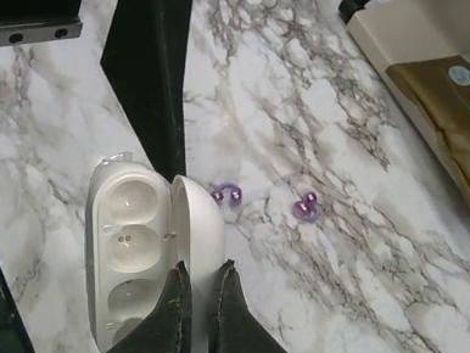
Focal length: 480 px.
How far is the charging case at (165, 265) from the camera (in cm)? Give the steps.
Actual size: about 4.1 cm
Endpoints: (85, 251), (216, 274)
Size in the image = sqrt((216 - 85)^2 + (274 - 251)^2) = 133 px
Depth = focal length * actual size / size in the image = 480 * 4.1 / 133 = 14.8 cm
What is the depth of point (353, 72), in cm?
53.9
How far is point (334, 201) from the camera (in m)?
0.47
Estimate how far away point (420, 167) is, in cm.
50.5
